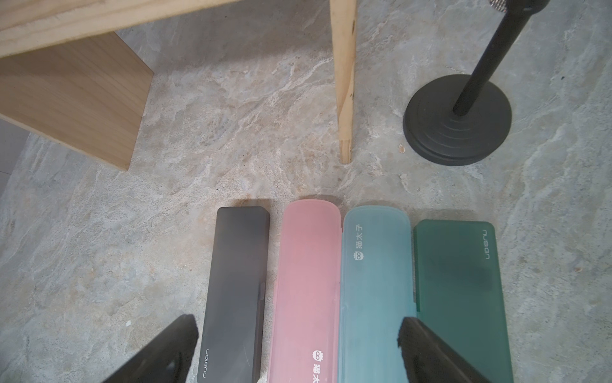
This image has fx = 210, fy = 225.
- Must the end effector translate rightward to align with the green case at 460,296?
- Yes
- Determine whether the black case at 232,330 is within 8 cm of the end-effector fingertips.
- No
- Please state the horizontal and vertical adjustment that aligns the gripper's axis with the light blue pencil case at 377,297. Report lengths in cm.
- It's 8.5 cm to the right and 10.1 cm down in the gripper's frame.
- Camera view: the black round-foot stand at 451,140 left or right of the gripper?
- Right for the black round-foot stand at 451,140.
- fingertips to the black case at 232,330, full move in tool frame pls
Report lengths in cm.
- Measured from the fingertips in gripper coordinates, the black case at 232,330 lies 7.8 cm to the left, 15.3 cm down and 10.2 cm forward.
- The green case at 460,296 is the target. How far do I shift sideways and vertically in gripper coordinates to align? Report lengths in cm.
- To line the gripper up with the green case at 460,296 in its own frame, it should move 15.9 cm to the right and 8.3 cm down.
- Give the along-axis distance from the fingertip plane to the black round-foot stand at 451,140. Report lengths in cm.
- That'd be 19.6 cm.
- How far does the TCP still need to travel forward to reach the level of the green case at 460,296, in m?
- 0.089 m more.
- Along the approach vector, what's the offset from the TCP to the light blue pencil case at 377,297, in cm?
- Roughly 10.3 cm ahead of the tips.
